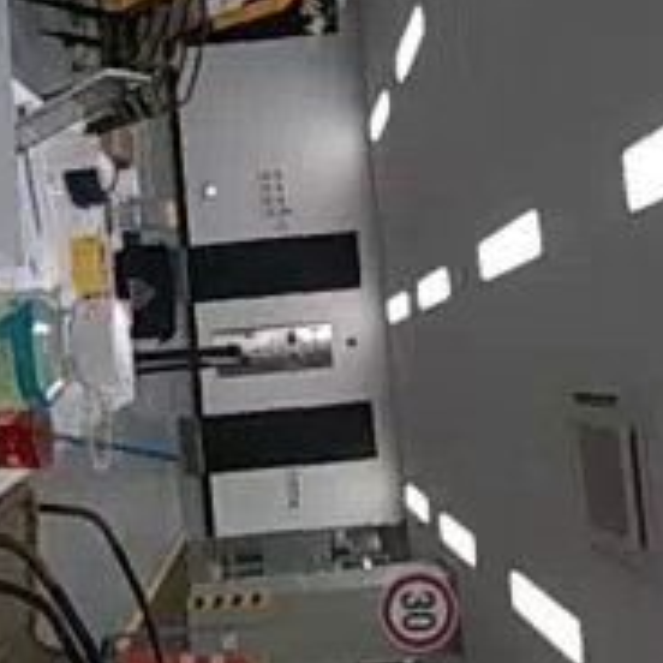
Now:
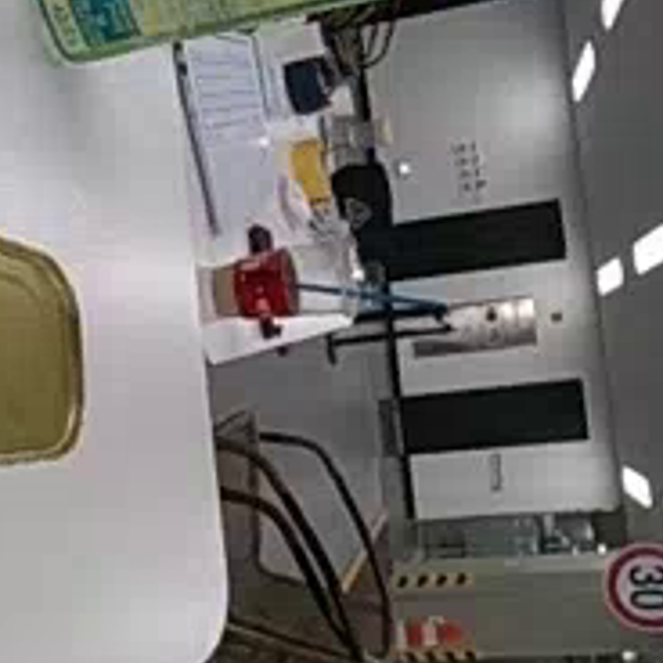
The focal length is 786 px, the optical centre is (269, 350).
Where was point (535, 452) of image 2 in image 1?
[328, 470]
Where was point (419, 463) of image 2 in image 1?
[219, 481]
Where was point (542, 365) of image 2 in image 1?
[336, 388]
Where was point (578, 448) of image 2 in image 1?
[368, 466]
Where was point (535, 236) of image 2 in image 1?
[333, 264]
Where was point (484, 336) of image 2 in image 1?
[284, 358]
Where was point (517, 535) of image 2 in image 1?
[311, 546]
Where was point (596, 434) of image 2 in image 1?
[384, 453]
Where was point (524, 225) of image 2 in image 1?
[324, 253]
